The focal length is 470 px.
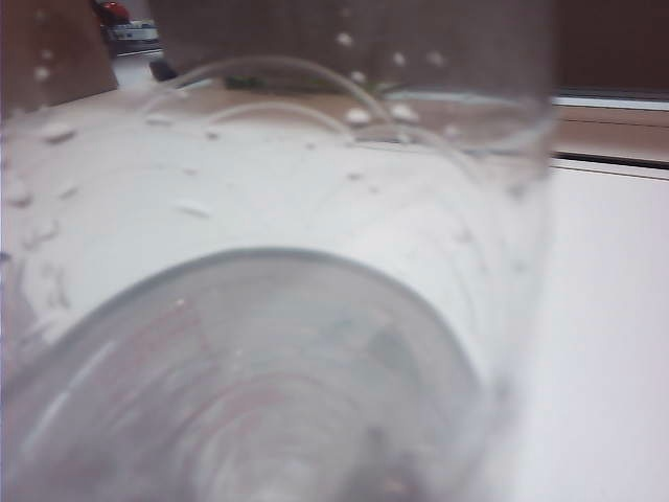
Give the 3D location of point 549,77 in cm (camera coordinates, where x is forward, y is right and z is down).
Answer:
(48.0, 20.9, -17.2)

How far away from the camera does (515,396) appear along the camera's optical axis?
0.682 feet

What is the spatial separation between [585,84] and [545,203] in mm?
199

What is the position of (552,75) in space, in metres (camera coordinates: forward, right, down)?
(0.477, 0.212, -0.173)

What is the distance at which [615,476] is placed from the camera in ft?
0.57

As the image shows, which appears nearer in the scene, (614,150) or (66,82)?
(614,150)

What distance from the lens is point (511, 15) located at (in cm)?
46.2

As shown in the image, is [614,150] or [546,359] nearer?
[546,359]

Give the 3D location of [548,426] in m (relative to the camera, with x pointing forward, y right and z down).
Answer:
(0.194, 0.084, 0.072)

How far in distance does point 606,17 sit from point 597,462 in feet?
1.33

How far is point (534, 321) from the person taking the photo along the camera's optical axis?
247 mm

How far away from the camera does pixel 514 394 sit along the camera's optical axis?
21.0cm

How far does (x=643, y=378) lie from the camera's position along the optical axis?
0.685 feet

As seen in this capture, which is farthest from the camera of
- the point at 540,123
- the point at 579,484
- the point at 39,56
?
the point at 39,56

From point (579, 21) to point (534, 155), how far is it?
13.7cm

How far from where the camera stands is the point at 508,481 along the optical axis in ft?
0.58

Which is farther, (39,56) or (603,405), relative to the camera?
(39,56)

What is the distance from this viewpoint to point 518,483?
17.5 centimetres

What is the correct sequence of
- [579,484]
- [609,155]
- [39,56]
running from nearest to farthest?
[579,484]
[609,155]
[39,56]

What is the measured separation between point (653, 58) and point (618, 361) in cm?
34.4

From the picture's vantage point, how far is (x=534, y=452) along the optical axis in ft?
0.61

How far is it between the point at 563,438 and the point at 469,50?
0.42 m

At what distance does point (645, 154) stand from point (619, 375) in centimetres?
26.1
